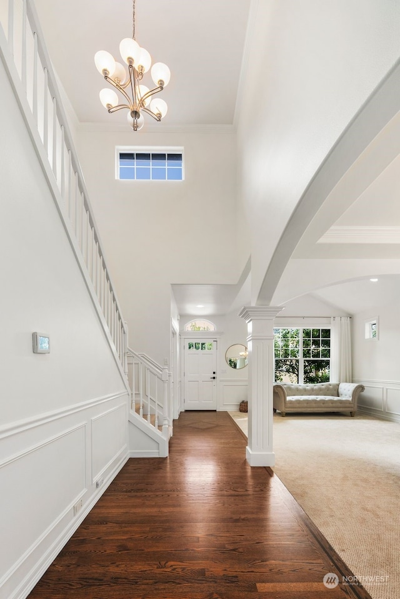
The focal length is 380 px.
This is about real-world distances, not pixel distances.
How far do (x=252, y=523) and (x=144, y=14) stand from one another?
222 inches

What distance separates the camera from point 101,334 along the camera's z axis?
3.63 m

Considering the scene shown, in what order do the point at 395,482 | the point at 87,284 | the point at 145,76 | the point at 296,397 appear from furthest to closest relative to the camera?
the point at 296,397, the point at 145,76, the point at 395,482, the point at 87,284

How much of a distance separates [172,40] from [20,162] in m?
4.09

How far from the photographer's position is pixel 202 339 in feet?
33.0

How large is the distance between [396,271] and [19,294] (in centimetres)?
418

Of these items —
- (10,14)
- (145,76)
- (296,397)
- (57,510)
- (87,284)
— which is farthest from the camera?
(296,397)

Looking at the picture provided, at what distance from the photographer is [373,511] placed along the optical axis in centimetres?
324

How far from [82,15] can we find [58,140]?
1.58 meters

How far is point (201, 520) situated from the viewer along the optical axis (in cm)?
298

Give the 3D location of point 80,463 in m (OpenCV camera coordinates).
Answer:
(-0.91, 1.26, 2.90)

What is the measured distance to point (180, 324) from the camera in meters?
10.1

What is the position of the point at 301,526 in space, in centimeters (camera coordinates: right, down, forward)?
(76, 171, 286)

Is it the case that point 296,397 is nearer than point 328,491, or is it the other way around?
point 328,491

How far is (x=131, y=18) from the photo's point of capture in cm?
476

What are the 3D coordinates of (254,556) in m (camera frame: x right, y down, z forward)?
(0.34, 1.64, 2.42)

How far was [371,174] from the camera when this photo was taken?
8.32ft

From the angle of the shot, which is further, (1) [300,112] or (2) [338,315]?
(2) [338,315]

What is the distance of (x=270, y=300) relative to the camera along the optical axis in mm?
4539

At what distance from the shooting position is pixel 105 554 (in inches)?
96.3

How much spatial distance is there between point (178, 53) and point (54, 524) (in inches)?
224

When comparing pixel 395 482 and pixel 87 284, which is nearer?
pixel 87 284

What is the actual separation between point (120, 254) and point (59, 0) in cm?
345
